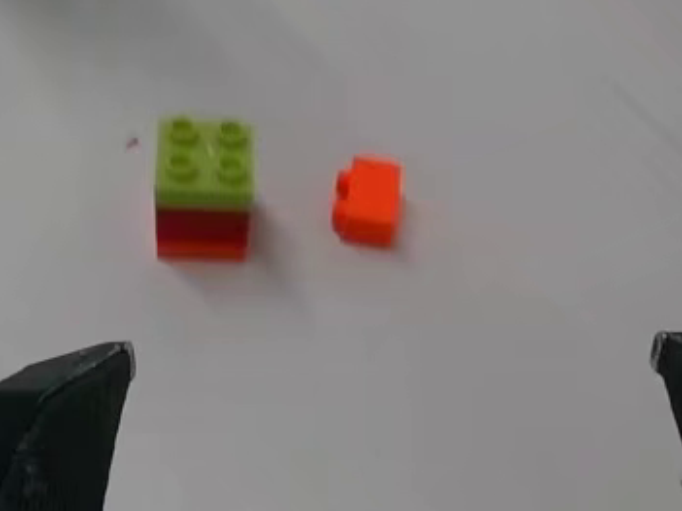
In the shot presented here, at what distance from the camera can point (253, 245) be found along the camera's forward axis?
0.931ft

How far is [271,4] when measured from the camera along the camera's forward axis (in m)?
0.370

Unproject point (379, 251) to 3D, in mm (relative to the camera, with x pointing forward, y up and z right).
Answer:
(289, 1, 15)

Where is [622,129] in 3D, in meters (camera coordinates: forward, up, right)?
(0.360, 0.058, 0.132)

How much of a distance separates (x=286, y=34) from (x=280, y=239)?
0.394ft

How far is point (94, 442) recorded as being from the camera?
0.281ft

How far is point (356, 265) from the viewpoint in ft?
0.932

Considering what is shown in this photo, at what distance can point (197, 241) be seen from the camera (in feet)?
0.857

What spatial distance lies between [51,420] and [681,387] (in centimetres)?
7.6

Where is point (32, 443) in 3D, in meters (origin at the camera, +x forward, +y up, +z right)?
(0.068, -0.018, -0.028)

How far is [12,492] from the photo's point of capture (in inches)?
2.52

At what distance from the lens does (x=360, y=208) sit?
27.8 cm

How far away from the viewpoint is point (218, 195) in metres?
0.241

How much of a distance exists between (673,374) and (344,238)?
0.192m

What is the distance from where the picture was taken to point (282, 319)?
10.54 inches
